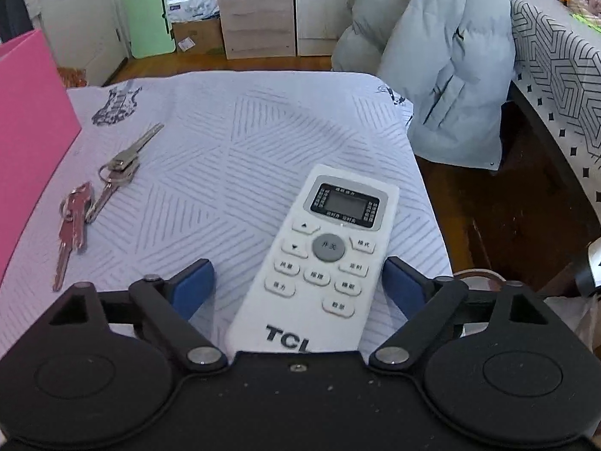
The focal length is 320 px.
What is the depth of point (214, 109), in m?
0.252
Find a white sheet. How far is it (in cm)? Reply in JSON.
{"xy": [219, 178], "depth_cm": 20.0}
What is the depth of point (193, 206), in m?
0.187
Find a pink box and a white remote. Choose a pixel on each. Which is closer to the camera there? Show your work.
Pink box: pixel (35, 124), depth ≈ 18.3 cm
White remote: pixel (309, 298), depth ≈ 13.1 cm
Compare the depths: 13.1 < 18.3
Closer to the camera: white remote
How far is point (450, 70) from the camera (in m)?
0.572
